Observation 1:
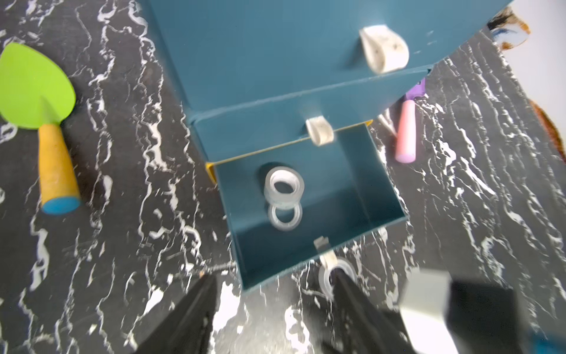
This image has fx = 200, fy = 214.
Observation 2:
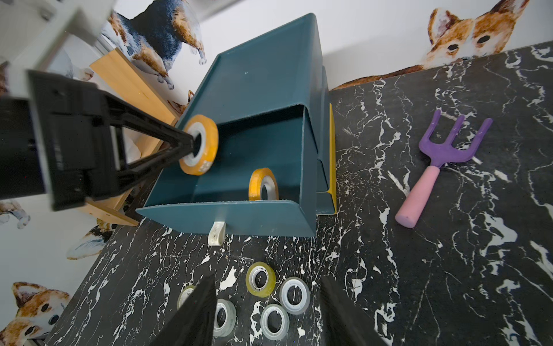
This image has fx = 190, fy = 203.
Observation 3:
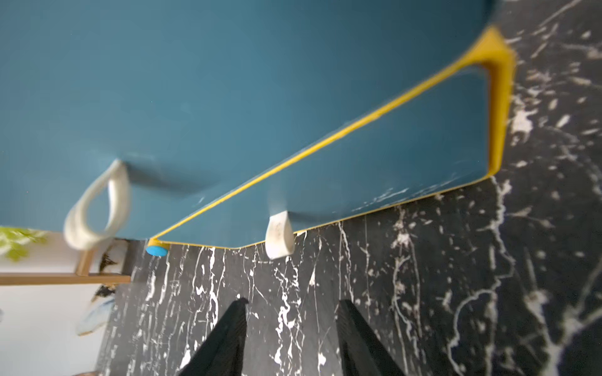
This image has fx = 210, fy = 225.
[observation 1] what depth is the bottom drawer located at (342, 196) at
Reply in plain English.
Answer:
The range from the camera to the bottom drawer located at (342, 196) is 268 millimetres.
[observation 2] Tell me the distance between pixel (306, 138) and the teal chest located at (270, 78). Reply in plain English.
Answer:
Going straight from pixel (306, 138) to the teal chest located at (270, 78) covers 105 millimetres.
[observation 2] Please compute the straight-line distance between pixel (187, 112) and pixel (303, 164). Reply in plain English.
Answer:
distance from pixel (187, 112) to pixel (303, 164) is roughly 204 millimetres
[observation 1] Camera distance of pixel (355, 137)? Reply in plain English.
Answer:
The camera is separated from pixel (355, 137) by 255 millimetres.
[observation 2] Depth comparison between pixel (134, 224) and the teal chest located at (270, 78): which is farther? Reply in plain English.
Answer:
Of pixel (134, 224) and the teal chest located at (270, 78), the one with the larger depth is pixel (134, 224).
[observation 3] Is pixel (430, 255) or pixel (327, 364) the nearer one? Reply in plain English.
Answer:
Between pixel (430, 255) and pixel (327, 364), the lens is nearest to pixel (430, 255).
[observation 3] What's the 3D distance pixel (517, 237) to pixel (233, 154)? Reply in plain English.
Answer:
The actual distance between pixel (517, 237) and pixel (233, 154) is close to 112 millimetres.
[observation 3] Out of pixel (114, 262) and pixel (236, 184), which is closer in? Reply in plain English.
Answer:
Out of pixel (114, 262) and pixel (236, 184), closest to the camera is pixel (236, 184).
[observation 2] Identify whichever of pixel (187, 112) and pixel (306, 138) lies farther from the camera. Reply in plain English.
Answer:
From the camera's viewpoint, the farther of pixel (187, 112) and pixel (306, 138) is pixel (187, 112).
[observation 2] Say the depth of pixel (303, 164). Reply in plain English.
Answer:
Pixel (303, 164) lies at roughly 158 millimetres from the camera.
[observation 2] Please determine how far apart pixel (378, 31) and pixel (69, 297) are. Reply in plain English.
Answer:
The distance from pixel (378, 31) to pixel (69, 297) is 1050 millimetres.
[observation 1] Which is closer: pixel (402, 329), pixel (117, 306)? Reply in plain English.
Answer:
Out of pixel (402, 329) and pixel (117, 306), closest to the camera is pixel (402, 329).
